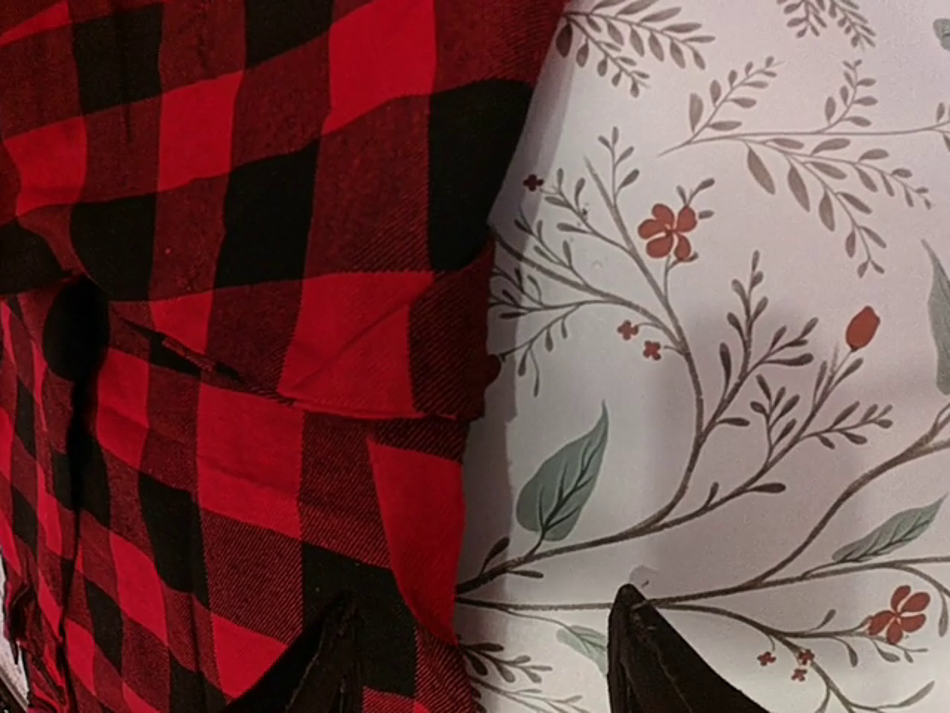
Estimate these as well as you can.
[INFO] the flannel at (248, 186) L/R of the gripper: Left.
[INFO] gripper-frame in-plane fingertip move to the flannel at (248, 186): Left: 7.0 centimetres, then up: 7.5 centimetres.
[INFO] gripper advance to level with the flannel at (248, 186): 8.4 centimetres.
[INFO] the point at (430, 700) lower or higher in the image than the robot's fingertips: Lower.
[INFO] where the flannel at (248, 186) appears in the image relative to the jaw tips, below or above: Above.
